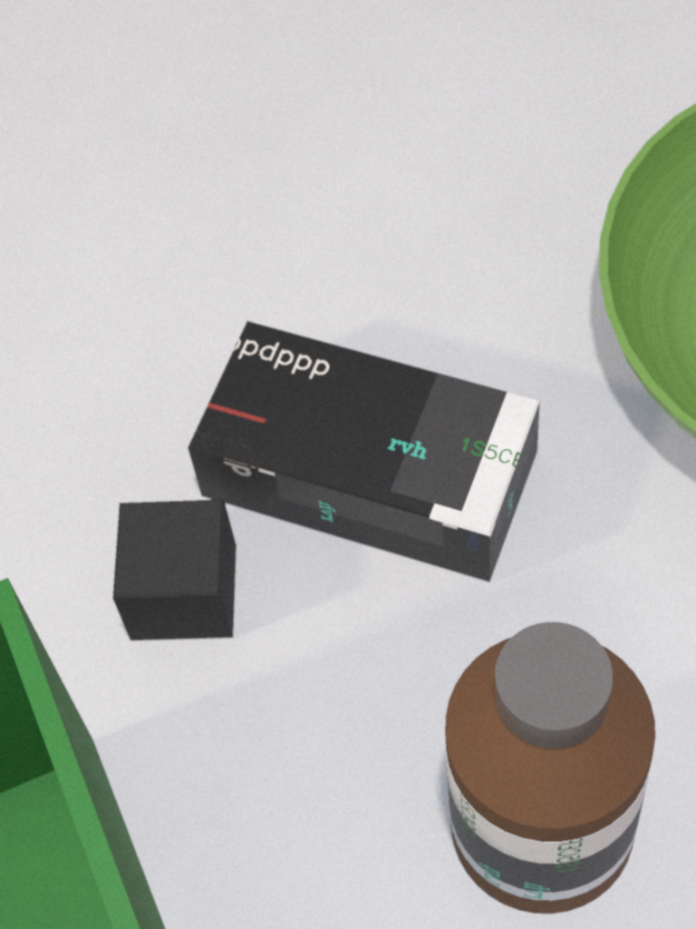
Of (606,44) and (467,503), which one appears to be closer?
(467,503)

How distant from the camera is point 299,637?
0.601 m

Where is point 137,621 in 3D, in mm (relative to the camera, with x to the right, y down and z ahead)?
(-69, 51, 591)

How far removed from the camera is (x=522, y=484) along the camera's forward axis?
0.616 metres

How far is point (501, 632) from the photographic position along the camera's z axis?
1.958 feet

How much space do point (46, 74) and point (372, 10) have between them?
0.444ft

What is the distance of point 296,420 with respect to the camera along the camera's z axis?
1.973 ft

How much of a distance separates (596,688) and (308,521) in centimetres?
17.8

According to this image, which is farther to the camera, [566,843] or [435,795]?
[435,795]

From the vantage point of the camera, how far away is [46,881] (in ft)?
1.845

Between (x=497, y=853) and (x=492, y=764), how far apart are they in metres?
0.045

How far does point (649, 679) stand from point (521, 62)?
10.51 inches

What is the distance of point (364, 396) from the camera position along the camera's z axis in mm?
604

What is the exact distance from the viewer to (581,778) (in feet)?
1.551

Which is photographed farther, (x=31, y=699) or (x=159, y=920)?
(x=159, y=920)

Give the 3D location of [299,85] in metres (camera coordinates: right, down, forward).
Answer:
(-0.019, -0.151, 0.720)

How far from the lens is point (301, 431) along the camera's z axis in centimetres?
59.9
